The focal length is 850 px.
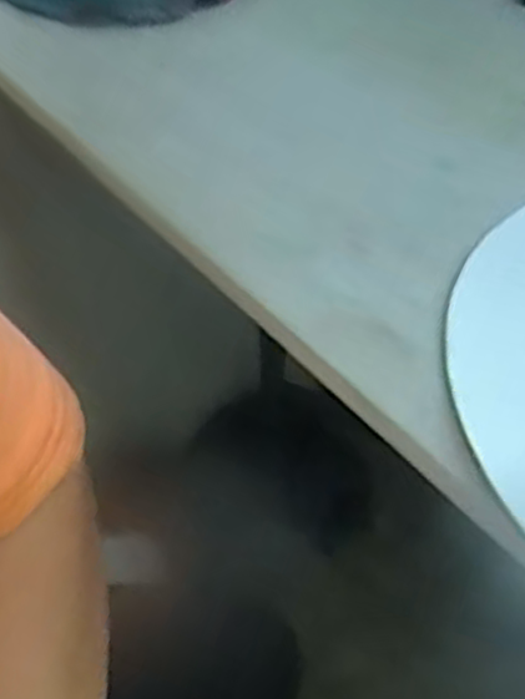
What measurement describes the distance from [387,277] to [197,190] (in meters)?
0.089

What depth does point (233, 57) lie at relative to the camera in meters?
0.434

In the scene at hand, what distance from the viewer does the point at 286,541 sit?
1.037 m

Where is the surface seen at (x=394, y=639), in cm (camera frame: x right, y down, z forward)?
(15.5, 34.3, 98.0)

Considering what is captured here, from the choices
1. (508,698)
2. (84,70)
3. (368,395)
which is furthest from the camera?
(508,698)

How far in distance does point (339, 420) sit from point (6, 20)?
0.673m

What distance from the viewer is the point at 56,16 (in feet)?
1.419

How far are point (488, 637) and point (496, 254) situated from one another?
2.287 ft

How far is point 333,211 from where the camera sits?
0.351m

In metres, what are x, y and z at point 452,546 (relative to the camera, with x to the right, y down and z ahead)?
(0.220, 0.231, 0.981)

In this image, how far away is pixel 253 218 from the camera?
347 mm

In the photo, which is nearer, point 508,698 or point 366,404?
point 366,404

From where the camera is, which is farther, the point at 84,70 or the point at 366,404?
the point at 84,70

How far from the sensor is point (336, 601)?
1010mm

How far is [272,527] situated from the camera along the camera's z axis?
1.041m

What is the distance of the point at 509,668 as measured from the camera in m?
0.932

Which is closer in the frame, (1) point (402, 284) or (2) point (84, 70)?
(1) point (402, 284)

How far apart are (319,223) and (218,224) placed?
0.133 ft

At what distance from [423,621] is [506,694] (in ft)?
0.388

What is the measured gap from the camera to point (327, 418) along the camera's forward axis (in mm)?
1014

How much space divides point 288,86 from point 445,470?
21.8cm

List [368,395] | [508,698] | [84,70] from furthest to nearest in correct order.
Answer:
1. [508,698]
2. [84,70]
3. [368,395]

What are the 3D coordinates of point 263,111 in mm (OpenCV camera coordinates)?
(0, -110, 402)
